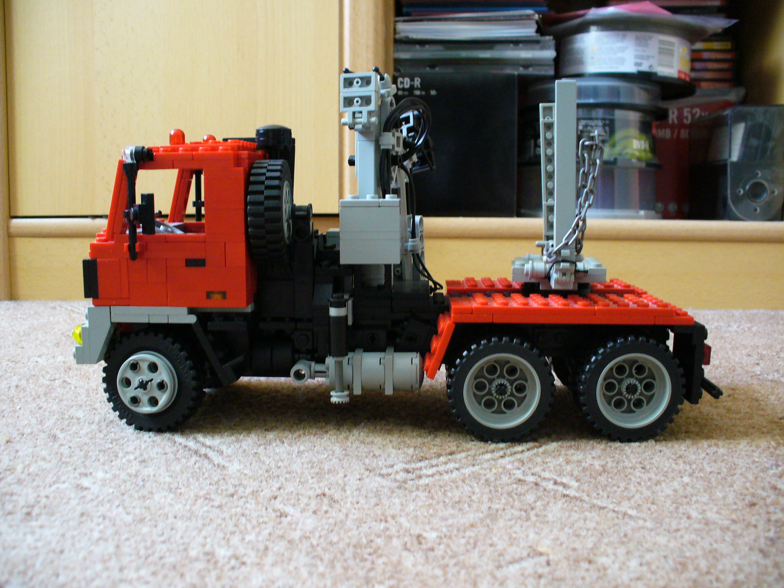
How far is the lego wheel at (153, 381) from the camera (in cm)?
35.3
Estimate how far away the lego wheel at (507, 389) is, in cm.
34.2
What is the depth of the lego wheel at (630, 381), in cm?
34.0
